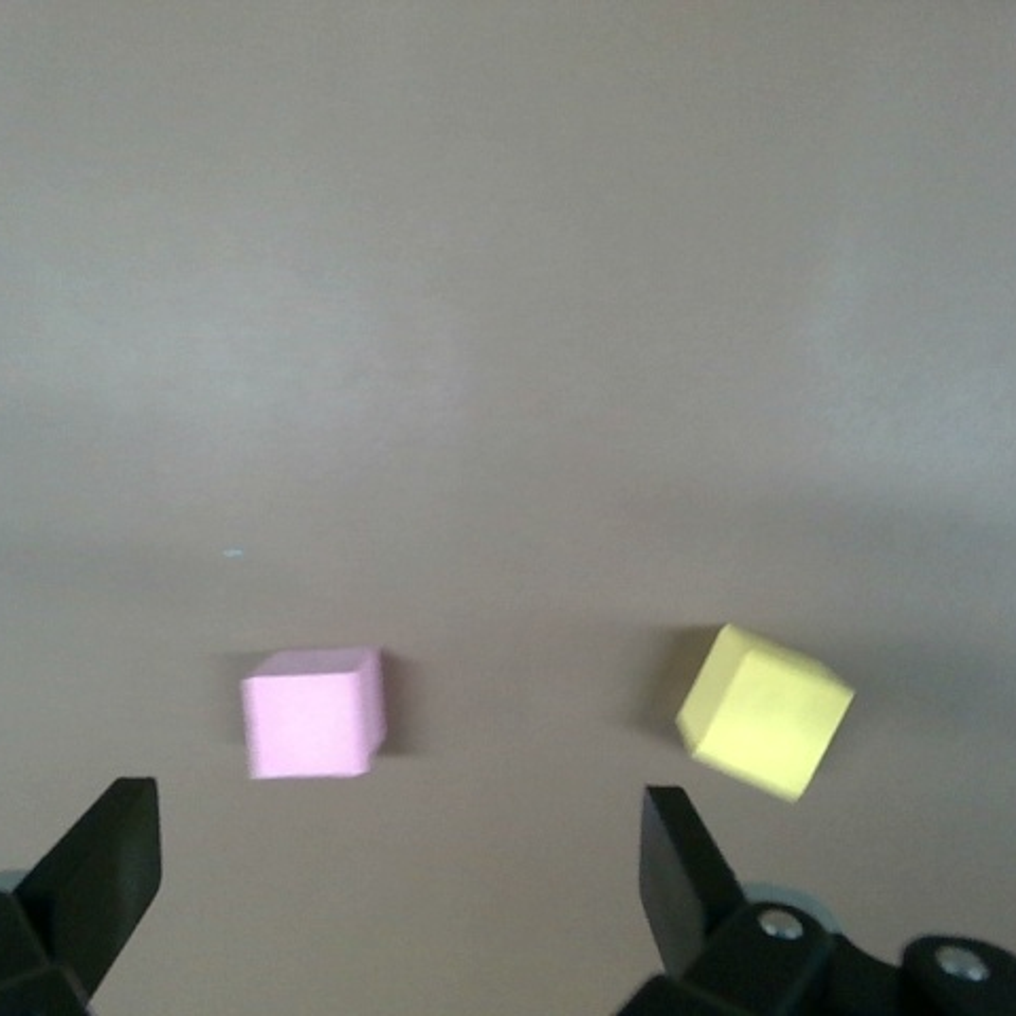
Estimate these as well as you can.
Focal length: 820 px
> Scanning the image left to right, which of the yellow cube at 765,710 or the pink block at 312,699 would the arm reach last?
The yellow cube
> If a robot mixed up left and right and fetched what it thought was the right one of the pink block at 312,699 and the yellow cube at 765,710 in this image, which would it bring, the yellow cube at 765,710 or the pink block at 312,699?
The pink block
